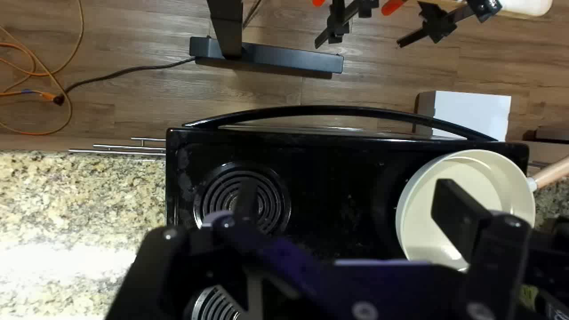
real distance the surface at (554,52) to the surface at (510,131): 0.5 meters
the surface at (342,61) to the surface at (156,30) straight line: 0.8 meters
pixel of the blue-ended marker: not in frame
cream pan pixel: (471,178)
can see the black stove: yes
